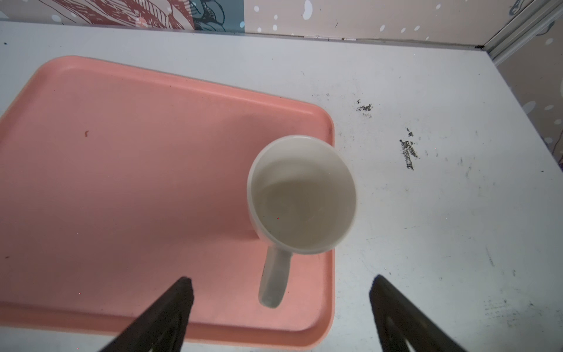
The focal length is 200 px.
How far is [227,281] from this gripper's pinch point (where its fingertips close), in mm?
132

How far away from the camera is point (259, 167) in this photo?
15.6cm

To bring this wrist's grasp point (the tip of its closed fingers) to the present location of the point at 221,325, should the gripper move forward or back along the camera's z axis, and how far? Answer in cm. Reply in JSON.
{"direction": "forward", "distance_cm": 9.5}

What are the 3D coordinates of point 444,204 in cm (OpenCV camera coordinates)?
(23.0, 4.3, 27.7)

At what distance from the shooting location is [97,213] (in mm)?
207

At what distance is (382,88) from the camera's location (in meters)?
0.342

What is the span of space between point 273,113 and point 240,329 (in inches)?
9.48

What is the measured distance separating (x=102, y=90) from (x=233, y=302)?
0.294 metres

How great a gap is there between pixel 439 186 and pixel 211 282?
1.063ft

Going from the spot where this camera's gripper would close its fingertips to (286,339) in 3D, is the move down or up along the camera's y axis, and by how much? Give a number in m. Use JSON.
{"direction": "down", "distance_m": 0.100}

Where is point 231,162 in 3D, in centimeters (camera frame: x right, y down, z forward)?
(-6.1, -1.1, 24.9)

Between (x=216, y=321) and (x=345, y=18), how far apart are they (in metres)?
0.484

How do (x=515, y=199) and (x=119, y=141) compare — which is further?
(x=515, y=199)

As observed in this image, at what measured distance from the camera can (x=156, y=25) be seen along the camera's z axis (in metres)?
0.341

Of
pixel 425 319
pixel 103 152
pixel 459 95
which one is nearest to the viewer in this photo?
pixel 425 319

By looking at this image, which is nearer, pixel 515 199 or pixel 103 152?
pixel 103 152

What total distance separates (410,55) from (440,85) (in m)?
0.079

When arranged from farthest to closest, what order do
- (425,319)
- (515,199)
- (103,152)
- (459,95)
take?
(459,95), (515,199), (103,152), (425,319)

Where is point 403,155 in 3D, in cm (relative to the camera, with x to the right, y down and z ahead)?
(18.5, -2.3, 29.7)

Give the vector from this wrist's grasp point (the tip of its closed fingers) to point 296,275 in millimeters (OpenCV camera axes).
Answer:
(19, 54, 120)

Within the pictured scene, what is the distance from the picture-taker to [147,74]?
0.878 ft

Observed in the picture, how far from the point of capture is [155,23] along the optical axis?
13.28 inches

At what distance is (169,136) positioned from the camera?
0.248 meters

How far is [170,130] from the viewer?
0.824ft

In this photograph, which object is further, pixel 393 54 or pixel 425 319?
pixel 393 54

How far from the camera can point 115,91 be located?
0.259m
